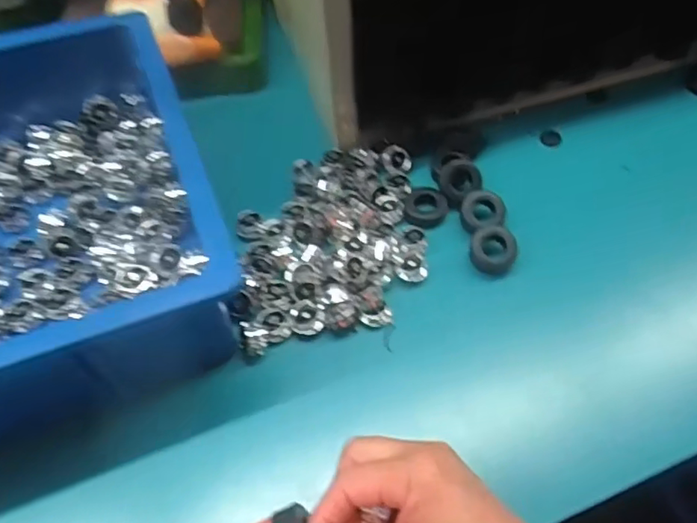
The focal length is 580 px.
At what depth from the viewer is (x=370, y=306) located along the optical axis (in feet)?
1.46

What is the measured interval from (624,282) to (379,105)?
31.3cm

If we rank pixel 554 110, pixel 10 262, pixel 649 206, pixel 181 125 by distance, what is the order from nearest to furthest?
pixel 181 125
pixel 10 262
pixel 649 206
pixel 554 110

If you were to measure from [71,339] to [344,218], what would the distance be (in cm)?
23.0

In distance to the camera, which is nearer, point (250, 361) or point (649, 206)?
point (250, 361)

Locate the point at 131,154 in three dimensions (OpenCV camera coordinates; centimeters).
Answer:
(-19.6, -9.7, 54.3)

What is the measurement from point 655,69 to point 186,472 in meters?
0.65

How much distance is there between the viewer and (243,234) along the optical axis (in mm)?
505

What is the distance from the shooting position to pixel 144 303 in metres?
0.35

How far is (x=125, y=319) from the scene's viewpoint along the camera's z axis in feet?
1.14

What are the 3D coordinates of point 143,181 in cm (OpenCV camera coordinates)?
(-18.3, -7.2, 53.4)

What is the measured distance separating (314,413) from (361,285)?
0.346 ft

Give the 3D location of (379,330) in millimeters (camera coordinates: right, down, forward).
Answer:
(25, 53, 448)

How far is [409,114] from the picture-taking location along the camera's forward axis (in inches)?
23.95

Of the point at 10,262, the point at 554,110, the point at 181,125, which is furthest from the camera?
the point at 554,110

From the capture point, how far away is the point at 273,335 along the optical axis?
44.4 centimetres

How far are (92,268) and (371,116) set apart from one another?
12.58 inches

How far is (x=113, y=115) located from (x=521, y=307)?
1.376ft

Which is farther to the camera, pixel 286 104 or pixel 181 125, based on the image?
pixel 286 104

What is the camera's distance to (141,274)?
434 millimetres

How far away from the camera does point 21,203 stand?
51.4 centimetres

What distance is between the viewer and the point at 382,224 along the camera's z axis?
19.67 inches

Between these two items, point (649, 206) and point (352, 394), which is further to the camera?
point (649, 206)
